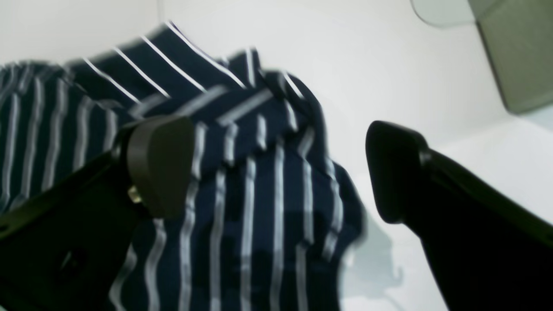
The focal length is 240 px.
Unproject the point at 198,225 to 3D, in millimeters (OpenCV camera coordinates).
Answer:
(-70, 62, 210)

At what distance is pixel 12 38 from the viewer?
241mm

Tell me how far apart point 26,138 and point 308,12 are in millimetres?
306

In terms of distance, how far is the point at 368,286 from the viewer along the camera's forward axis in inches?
8.29

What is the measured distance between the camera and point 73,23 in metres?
0.24

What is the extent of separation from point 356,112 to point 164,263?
224mm

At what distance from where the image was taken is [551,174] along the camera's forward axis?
22.5cm

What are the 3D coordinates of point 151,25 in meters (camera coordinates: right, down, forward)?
(-0.130, -0.135, 0.245)

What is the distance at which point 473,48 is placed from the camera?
0.24 metres

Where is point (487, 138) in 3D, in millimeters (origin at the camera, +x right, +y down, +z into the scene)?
(204, -17, 228)

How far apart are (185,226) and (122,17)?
225 millimetres

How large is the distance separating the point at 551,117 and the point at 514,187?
85mm

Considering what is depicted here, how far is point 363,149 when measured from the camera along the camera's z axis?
227 mm

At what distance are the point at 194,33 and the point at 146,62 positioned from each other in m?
0.06

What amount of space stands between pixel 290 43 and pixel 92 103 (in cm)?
20.5

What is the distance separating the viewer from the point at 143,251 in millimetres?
205

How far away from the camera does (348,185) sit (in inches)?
8.58

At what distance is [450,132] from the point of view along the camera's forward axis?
0.750 feet
